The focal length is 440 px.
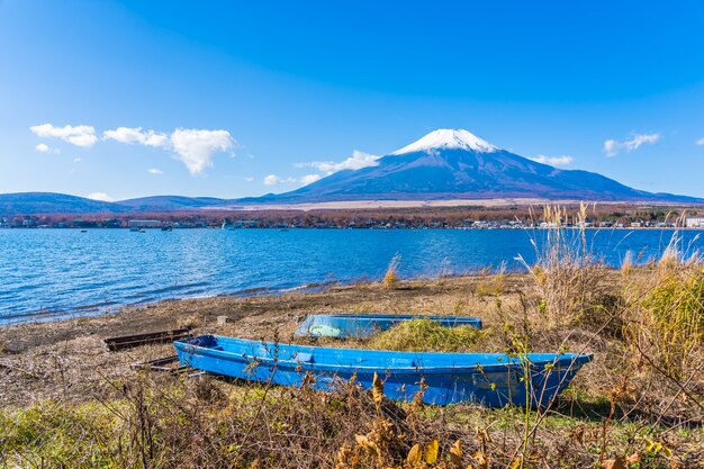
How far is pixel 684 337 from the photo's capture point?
5.36 meters

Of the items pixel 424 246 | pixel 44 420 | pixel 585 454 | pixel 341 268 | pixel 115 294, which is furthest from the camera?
pixel 424 246

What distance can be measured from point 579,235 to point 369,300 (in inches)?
398

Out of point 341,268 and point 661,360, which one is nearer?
point 661,360

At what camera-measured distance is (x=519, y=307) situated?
27.2 ft

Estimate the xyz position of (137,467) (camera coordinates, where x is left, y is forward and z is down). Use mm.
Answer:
(1484, 3025, 1613)

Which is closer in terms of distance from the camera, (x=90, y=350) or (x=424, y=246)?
(x=90, y=350)

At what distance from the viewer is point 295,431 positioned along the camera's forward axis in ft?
10.7

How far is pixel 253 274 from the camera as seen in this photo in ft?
104

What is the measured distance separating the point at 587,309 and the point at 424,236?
70161mm

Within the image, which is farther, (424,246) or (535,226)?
(424,246)

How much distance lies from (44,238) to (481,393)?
90.9m

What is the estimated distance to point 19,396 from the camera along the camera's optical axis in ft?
24.6

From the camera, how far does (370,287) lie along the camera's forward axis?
21.8 m

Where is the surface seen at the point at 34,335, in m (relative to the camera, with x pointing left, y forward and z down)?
(9.54, 13.11, 3.04)

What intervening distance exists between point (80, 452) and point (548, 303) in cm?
714

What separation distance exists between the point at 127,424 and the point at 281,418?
3.89 feet

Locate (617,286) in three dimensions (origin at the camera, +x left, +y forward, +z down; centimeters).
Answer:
(-582, 956, 113)

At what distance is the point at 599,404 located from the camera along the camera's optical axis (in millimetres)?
5461

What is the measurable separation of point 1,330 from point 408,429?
16285 mm

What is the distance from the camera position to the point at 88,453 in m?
3.24

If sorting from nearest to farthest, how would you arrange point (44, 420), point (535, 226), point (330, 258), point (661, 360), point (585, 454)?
point (585, 454), point (44, 420), point (661, 360), point (535, 226), point (330, 258)

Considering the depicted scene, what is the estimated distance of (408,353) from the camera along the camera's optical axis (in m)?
6.59
